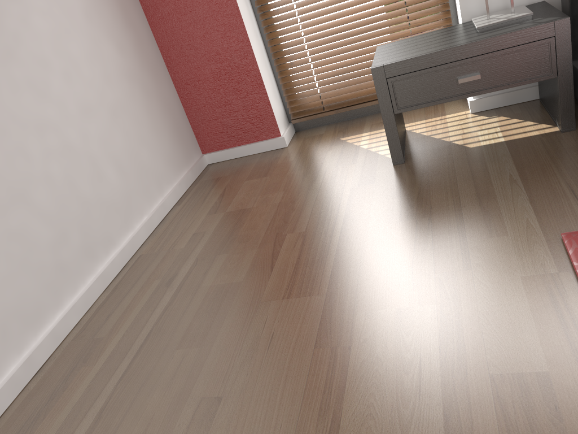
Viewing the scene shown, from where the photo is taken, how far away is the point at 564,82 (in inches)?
72.3

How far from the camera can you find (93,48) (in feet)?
7.07

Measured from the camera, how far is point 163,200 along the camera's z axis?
2.45m

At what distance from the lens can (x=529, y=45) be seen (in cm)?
180

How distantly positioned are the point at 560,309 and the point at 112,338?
1.31m

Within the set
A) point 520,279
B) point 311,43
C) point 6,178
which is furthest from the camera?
point 311,43

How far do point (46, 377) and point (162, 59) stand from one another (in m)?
1.75

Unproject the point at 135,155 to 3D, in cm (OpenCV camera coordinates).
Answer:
(-71, -28, 232)

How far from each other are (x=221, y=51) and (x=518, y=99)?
147cm

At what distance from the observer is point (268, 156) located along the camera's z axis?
273 centimetres

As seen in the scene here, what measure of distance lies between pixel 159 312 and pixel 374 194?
0.92 meters

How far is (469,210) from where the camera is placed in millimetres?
1652

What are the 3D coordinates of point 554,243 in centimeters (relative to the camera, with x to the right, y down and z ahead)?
(73, 7, 138)

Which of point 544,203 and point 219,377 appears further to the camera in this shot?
point 544,203

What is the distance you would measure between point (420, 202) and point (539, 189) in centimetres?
38

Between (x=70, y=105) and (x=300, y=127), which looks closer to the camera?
(x=70, y=105)

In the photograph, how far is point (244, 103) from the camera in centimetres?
272

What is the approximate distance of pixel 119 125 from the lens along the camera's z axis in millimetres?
2238

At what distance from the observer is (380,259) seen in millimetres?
1566

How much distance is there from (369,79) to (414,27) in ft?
1.11

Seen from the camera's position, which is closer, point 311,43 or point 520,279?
point 520,279

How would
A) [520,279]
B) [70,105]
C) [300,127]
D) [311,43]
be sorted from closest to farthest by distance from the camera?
[520,279] < [70,105] < [311,43] < [300,127]

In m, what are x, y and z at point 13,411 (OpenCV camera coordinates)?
(-0.80, 0.57, 1.46)
